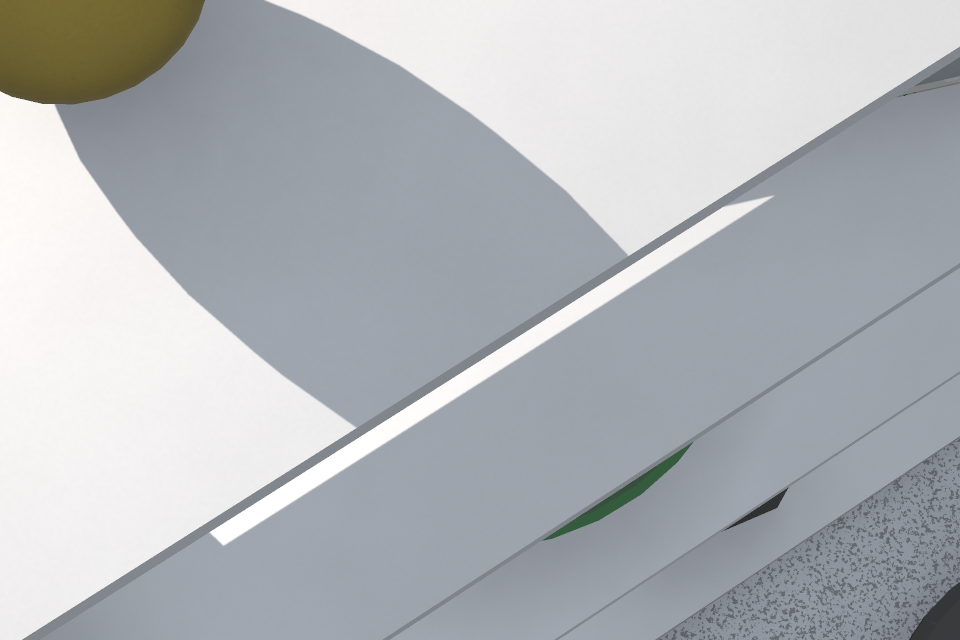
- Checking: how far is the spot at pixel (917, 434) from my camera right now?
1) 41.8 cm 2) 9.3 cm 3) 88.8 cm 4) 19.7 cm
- 3
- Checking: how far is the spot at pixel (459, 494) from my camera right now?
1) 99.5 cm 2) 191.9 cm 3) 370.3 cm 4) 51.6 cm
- 4
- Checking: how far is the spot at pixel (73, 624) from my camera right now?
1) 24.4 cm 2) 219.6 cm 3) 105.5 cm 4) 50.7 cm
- 4
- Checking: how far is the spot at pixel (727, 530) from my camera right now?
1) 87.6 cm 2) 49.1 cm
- 1
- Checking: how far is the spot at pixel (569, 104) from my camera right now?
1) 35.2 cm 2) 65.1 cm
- 1
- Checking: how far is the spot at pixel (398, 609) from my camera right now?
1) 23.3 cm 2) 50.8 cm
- 2
